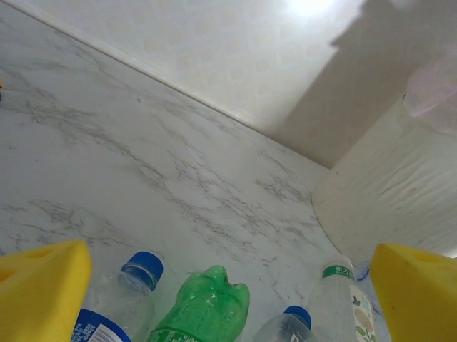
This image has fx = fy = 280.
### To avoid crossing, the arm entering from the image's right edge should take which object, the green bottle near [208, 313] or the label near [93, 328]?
the green bottle

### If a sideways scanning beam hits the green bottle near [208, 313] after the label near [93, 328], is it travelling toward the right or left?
right

